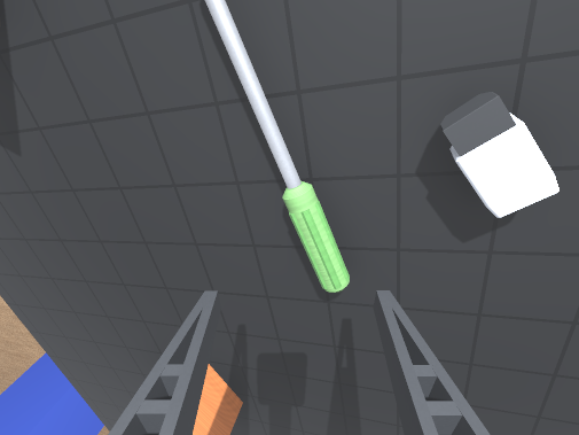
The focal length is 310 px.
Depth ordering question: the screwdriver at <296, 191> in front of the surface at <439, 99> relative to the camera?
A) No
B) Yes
A)
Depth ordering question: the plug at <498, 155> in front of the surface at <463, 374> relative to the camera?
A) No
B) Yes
B)
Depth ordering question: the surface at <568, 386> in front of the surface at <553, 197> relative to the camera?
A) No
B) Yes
A)
